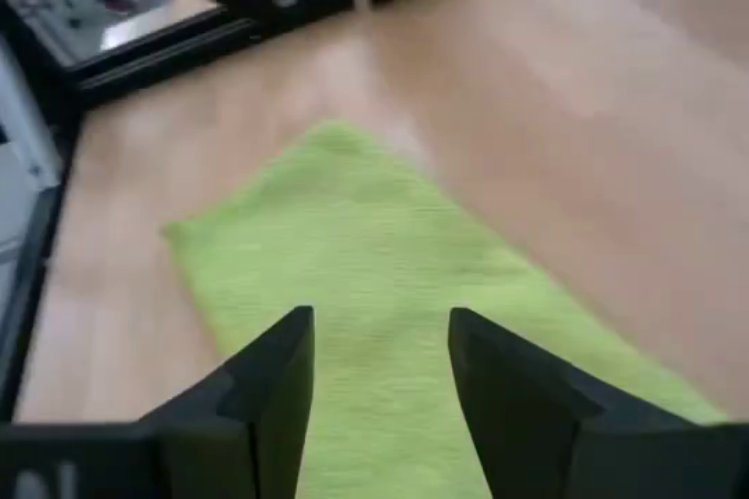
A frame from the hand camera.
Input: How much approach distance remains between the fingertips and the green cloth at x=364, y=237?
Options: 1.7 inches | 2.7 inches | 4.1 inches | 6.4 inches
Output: 6.4 inches
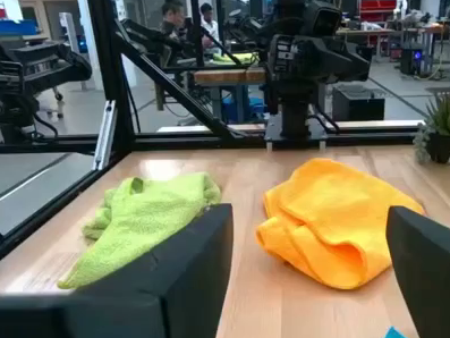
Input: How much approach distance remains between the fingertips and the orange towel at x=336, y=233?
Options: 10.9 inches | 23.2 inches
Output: 10.9 inches
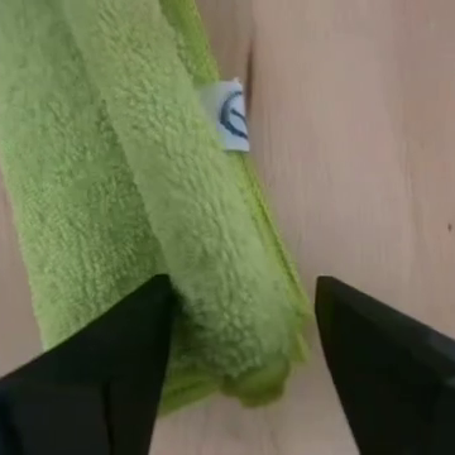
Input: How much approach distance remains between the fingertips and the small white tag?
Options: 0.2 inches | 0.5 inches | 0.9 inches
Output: 0.9 inches
